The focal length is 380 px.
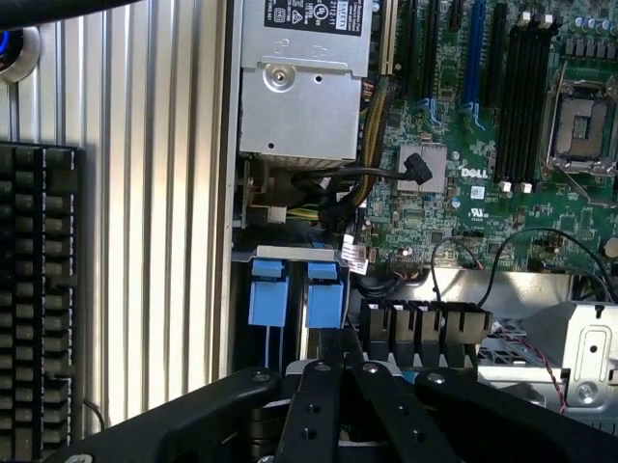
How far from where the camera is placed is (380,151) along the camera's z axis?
10.78 inches

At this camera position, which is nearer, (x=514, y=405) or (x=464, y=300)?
(x=514, y=405)

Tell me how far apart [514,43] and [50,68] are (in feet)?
1.410

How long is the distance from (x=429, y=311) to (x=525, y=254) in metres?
0.151

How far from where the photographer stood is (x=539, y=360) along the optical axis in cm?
31.7

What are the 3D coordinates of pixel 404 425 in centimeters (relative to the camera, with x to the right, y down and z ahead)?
(2.0, 4.1, 8.0)

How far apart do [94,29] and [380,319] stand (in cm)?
36.5

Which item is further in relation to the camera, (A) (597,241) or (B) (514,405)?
(A) (597,241)

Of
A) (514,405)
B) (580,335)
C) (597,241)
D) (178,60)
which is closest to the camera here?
(514,405)

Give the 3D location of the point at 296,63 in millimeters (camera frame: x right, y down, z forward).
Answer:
(-6, -90, 197)

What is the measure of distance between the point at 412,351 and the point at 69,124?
1.210ft

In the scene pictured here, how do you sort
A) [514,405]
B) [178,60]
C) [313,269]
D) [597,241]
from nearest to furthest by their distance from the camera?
[514,405]
[313,269]
[178,60]
[597,241]

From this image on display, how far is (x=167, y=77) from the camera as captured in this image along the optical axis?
1.166ft

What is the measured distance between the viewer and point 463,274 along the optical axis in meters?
0.382

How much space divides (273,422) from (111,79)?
36.3 centimetres

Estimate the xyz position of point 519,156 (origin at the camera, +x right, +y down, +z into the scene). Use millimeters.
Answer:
(201, -76, 361)

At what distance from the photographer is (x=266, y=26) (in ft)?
0.634

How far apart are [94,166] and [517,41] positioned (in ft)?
1.358

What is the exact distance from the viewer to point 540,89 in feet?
1.164

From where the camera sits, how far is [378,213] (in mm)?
363

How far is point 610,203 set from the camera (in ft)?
1.239

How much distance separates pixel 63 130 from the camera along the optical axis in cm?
35.4

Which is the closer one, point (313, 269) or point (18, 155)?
point (313, 269)
